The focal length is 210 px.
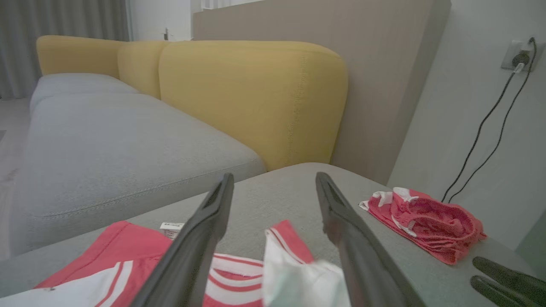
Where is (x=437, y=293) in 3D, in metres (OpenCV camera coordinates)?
(0.195, 0.156, 0.240)

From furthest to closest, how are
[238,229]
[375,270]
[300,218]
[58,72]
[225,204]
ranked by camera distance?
[58,72], [300,218], [238,229], [225,204], [375,270]

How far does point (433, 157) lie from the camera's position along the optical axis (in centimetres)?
83.3

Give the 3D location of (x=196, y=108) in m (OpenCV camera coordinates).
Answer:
(-0.377, -0.268, 1.019)

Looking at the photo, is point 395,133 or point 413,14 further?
point 395,133

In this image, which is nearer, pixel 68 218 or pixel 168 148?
pixel 68 218

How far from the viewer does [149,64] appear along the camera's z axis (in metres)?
1.39

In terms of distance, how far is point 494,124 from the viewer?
0.68 metres

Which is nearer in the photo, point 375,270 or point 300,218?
point 375,270

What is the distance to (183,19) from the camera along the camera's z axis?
1588mm

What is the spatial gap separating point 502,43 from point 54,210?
123.7 cm

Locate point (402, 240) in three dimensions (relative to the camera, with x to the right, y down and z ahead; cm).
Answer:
(19.7, 11.8, 31.5)

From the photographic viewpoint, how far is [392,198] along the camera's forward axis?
0.40 metres

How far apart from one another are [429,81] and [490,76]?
178mm

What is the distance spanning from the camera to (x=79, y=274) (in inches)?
7.99

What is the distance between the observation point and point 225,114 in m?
0.85

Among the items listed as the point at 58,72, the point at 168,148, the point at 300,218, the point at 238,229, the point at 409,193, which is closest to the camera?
the point at 238,229

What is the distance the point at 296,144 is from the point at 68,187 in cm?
56.6

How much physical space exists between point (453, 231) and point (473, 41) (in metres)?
0.76

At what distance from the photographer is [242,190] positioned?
0.40 m

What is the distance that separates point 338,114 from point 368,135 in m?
0.14

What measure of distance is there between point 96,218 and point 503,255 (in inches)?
27.75

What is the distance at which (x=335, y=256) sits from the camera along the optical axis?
0.860ft
